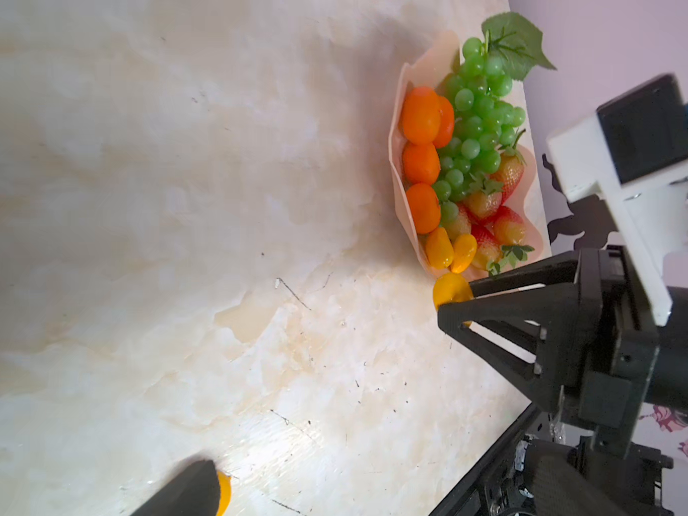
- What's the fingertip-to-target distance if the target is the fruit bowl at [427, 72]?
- 317 mm.
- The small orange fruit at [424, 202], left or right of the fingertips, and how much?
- 47 mm right.
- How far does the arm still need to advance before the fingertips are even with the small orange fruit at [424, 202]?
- 242 mm.
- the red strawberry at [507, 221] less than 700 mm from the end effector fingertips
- Yes.
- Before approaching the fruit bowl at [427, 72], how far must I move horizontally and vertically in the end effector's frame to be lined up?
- 50 mm right and 114 mm up.
